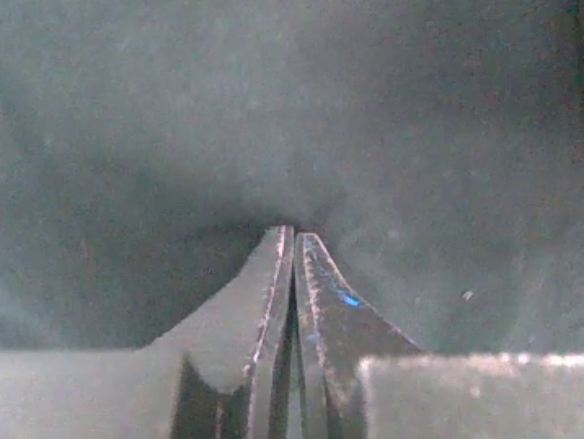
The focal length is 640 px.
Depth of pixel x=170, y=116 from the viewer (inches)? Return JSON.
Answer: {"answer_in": 5.2}
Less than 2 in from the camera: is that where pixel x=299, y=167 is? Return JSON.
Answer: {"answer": false}
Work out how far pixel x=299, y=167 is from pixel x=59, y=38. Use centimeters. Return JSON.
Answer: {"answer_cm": 5.8}
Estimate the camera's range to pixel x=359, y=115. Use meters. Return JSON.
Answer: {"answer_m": 0.150}
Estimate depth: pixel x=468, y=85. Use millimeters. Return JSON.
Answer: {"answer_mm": 158}
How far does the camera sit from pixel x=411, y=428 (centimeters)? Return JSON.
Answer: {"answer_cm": 3.2}
